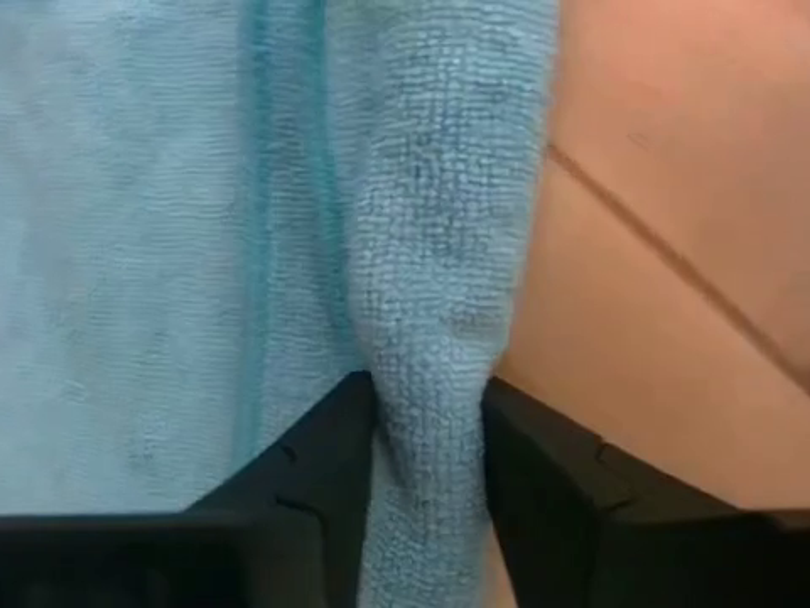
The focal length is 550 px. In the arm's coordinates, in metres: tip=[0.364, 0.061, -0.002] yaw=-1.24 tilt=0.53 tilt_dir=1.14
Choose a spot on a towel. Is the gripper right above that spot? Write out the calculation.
Towel: pixel (436, 338)
Going straight down, the gripper lands at: (437, 399)
Gap right in the picture ~ 0.002 m
Gap up in the picture ~ 0.012 m
Picture right, in the arm's axes = (cos(yaw), sin(yaw)) = (cos(-1.24), sin(-1.24)) = (0.325, -0.946)
Picture up, in the arm's axes = (-sin(yaw), cos(yaw)) = (0.946, 0.325)
Move = gap right * picture right + gap up * picture up = 0.002 * (0.325, -0.946) + 0.012 * (0.946, 0.325) = (0.012, 0.002) m
Target = tip + move = (0.364, 0.061) + (0.012, 0.002) = (0.376, 0.063) m
Distance to move = sqrt(0.012**2 + 0.002**2) = 0.012 m
Lined up (within 0.02 m)? 0.012 < 0.02, so yes
